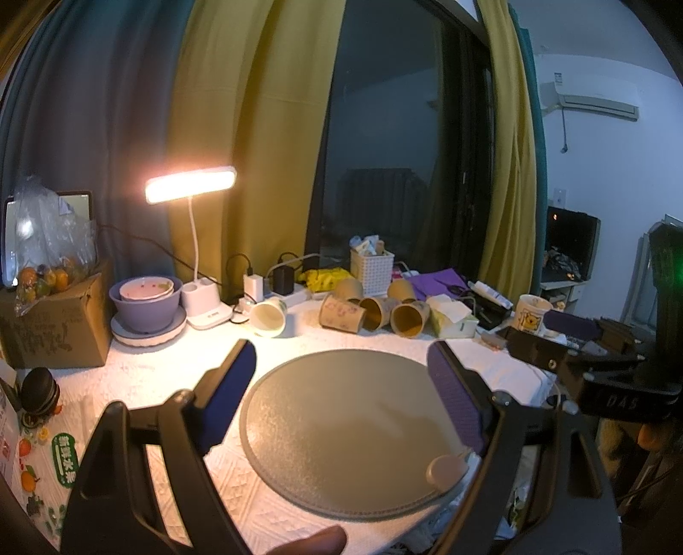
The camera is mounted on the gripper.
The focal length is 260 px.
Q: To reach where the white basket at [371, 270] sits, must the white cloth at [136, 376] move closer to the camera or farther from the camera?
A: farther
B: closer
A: A
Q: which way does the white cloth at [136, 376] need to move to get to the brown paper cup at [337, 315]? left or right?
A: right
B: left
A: A
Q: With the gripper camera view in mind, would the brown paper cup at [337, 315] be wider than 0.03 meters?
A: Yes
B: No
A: A
